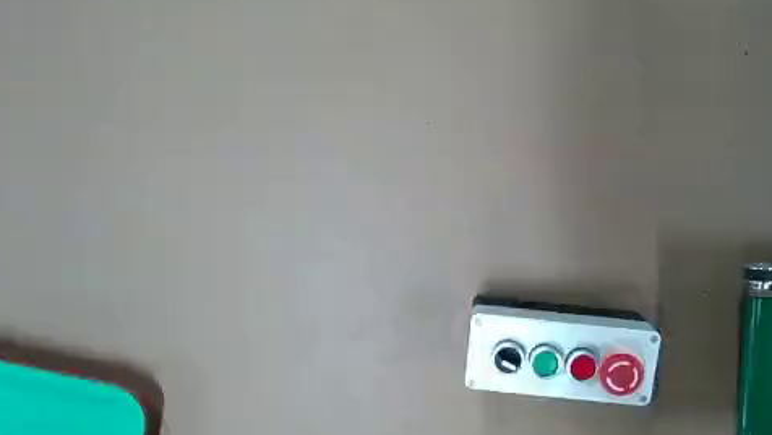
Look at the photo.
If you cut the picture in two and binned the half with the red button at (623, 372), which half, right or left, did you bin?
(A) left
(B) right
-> B
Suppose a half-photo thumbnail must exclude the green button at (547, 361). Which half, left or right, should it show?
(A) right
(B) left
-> B
